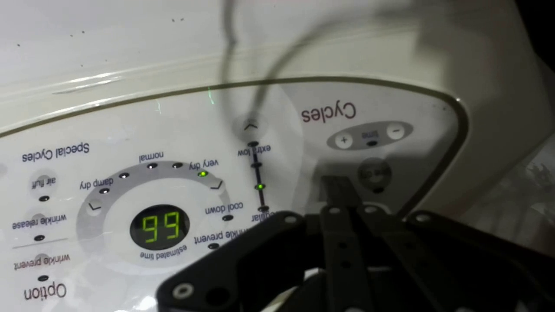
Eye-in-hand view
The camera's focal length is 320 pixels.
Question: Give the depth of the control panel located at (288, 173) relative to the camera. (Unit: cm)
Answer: 18.3 cm.

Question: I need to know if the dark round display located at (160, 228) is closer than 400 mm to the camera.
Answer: Yes.

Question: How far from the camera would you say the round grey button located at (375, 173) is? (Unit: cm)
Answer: 18.4 cm.

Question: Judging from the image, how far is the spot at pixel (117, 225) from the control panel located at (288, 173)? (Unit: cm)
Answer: 10.2 cm.

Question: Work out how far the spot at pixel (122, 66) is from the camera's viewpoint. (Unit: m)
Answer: 0.199 m.

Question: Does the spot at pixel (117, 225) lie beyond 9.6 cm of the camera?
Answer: Yes.

